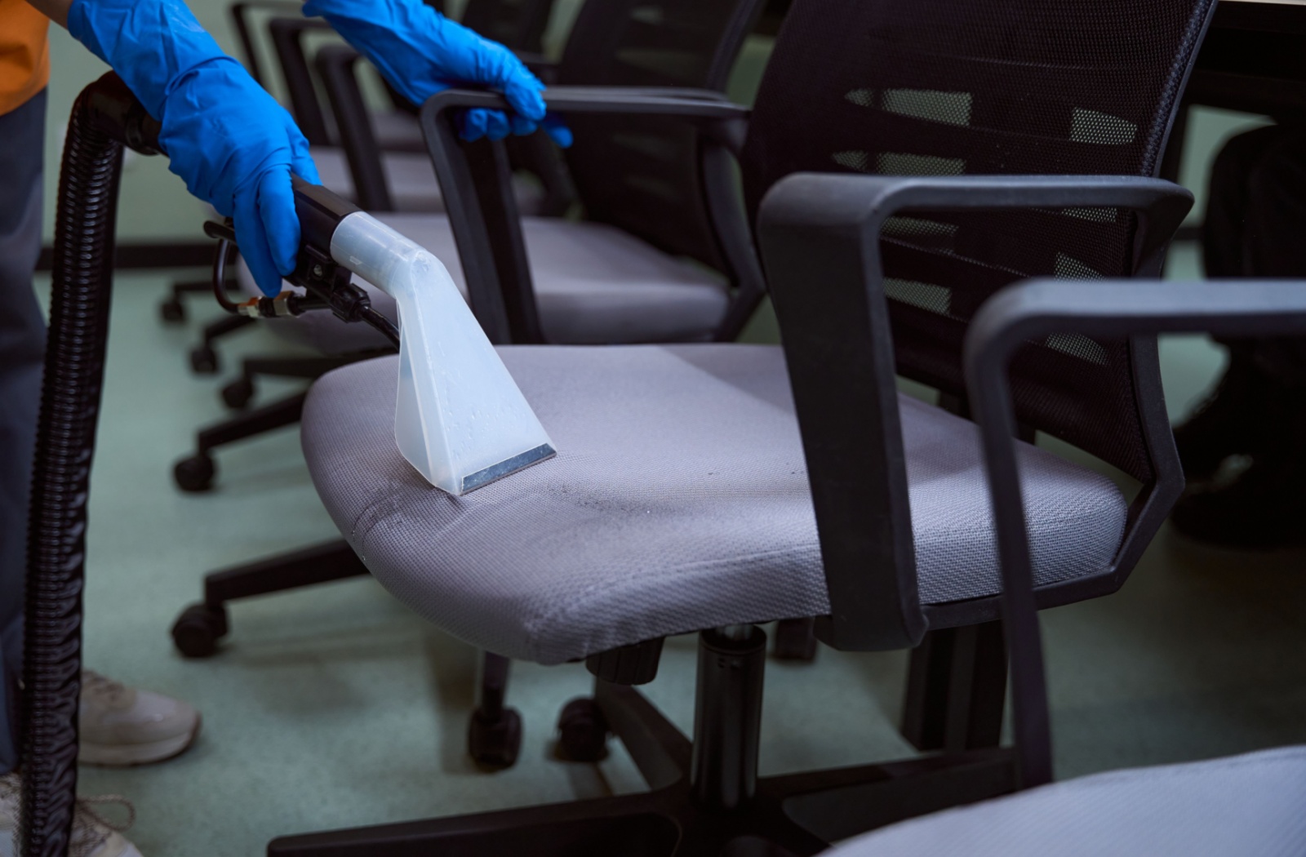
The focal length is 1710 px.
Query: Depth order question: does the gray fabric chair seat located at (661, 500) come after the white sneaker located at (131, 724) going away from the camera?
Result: No.
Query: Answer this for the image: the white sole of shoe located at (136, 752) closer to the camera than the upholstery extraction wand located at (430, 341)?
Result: No.
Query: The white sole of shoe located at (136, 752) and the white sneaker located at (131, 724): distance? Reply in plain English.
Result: The vector from the white sole of shoe located at (136, 752) to the white sneaker located at (131, 724) has a length of 0.03 meters.
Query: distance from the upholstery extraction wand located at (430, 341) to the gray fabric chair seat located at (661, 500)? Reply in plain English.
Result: The Euclidean distance from the upholstery extraction wand located at (430, 341) to the gray fabric chair seat located at (661, 500) measures 0.18 meters.
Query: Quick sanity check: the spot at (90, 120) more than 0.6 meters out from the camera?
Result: Yes.
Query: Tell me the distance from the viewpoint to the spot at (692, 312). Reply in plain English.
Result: The distance from the camera to the spot at (692, 312) is 1.73 meters.
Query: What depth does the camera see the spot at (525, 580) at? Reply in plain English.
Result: As far as I can tell, the spot at (525, 580) is 0.98 meters from the camera.
